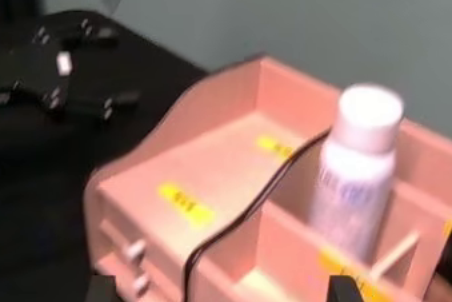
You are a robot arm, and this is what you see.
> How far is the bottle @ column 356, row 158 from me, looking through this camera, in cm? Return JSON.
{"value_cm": 28.9}
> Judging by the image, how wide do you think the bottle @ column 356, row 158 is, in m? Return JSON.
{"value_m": 0.040}
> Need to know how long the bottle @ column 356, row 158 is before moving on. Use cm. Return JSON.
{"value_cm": 10.1}
